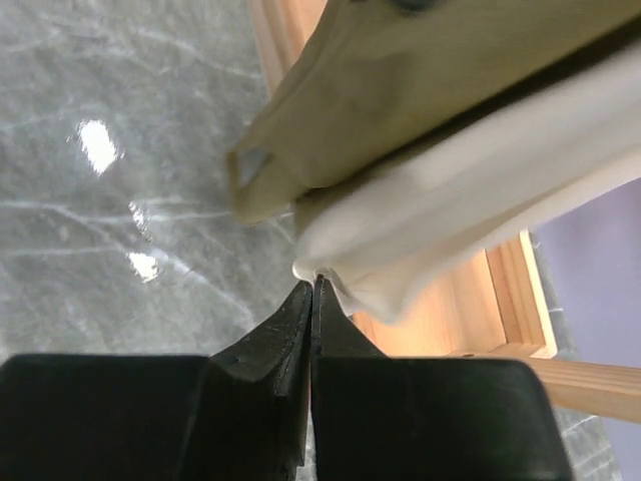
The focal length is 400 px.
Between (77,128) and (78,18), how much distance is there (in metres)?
0.082

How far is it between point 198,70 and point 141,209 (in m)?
0.123

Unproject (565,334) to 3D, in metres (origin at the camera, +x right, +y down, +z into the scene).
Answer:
(0.309, 0.125, 0.509)

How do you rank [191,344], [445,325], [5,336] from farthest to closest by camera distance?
[445,325] > [191,344] > [5,336]

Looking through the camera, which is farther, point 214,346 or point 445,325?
point 445,325

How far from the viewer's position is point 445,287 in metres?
0.404

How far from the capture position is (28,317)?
0.235m

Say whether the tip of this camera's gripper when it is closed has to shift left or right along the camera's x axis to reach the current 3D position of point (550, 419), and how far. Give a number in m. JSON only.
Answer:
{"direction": "right", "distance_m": 0.023}

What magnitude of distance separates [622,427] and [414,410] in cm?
65.0

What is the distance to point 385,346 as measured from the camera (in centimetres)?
35.4

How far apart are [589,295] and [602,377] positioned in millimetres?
269

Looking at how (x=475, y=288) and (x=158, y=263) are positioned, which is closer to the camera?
(x=158, y=263)

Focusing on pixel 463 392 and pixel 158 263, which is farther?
pixel 158 263

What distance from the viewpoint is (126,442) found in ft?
0.097

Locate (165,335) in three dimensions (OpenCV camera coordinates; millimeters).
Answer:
(-113, 67, 272)

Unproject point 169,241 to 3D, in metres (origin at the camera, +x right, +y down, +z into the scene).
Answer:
(-0.114, 0.002, 0.283)

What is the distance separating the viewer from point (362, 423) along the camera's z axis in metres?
0.030

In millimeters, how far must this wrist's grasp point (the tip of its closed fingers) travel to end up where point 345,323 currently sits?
52

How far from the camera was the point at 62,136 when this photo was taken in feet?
0.849

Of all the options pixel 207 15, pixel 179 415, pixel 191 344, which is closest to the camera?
pixel 179 415

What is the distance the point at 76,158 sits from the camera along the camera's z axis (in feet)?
0.856

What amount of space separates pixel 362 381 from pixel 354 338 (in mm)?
58

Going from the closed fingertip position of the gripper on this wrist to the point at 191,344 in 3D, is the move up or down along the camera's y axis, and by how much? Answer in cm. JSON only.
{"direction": "down", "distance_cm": 5.7}

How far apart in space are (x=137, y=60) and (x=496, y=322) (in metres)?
0.422

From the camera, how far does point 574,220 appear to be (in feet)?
1.555

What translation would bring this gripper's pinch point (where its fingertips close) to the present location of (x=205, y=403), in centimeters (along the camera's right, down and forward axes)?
(-0.5, -0.4, -11.5)

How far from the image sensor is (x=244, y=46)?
1.107 feet
